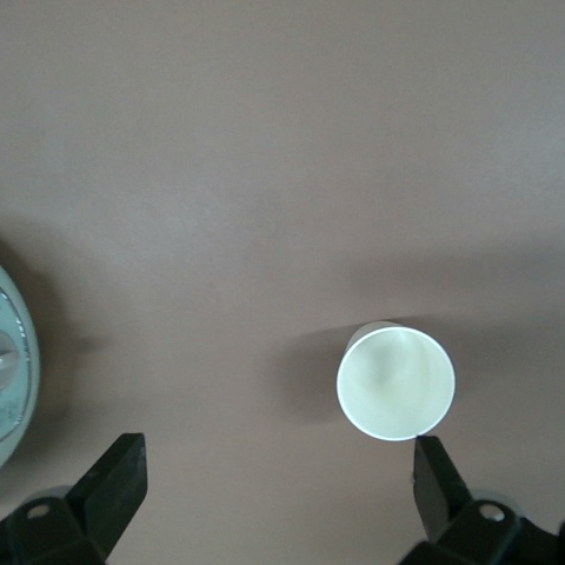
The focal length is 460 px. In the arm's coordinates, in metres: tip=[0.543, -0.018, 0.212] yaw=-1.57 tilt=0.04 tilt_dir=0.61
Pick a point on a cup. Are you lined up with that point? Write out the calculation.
Cup: at (394, 377)
Where the gripper would land: (302, 346)
Offset right in the image ≈ 0.077 m
Offset up in the image ≈ -0.026 m
Image right, in the arm's axes = (cos(yaw), sin(yaw)) = (cos(-1.57), sin(-1.57)) = (0.001, -1.000)
Image up, in the arm's axes = (-sin(yaw), cos(yaw)) = (1.000, 0.001)
Move = offset right × image right + offset up × image up = 0.077 × (0.001, -1.000) + (-0.026) × (1.000, 0.001) = (-0.026, -0.077) m
New position = tip + move = (0.543, -0.018) + (-0.026, -0.077) = (0.517, -0.095) m
Distance to move = √((-0.026)² + (-0.077)²) = 0.081 m
Lined up (within 0.02 m)? 0.081 ≥ 0.02, so no
